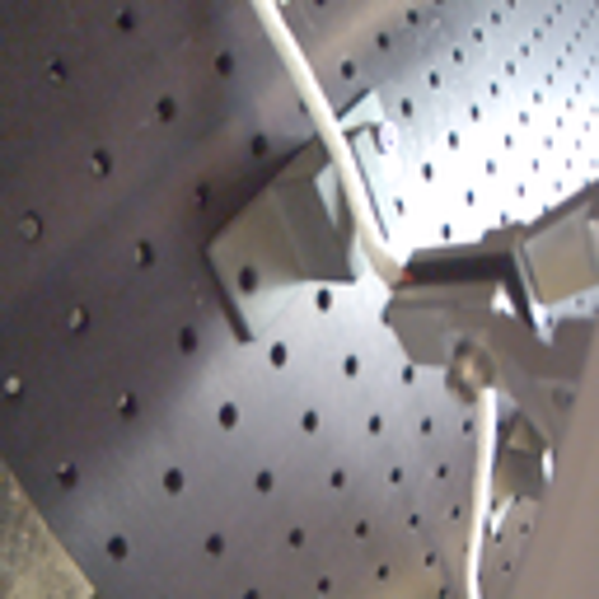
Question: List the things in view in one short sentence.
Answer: There is a perforated surface, an angular grey bracket-like piece, pale cables and a grey device with a dark part.

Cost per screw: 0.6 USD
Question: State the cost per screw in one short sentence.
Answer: Each screw costs 0.6 USD.

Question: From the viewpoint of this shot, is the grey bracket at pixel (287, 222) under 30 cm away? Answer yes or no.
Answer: Yes

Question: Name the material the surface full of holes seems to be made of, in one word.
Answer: Metal

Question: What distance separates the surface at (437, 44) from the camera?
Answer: 22.1 cm

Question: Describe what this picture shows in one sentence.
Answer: A tilted, slightly blurry view shows a grey surface dotted with rows of holes, with an angular grey bracket-like piece on it and a pale cable running past to a grey device on the right.

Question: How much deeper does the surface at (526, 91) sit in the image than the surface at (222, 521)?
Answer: 11.2 cm

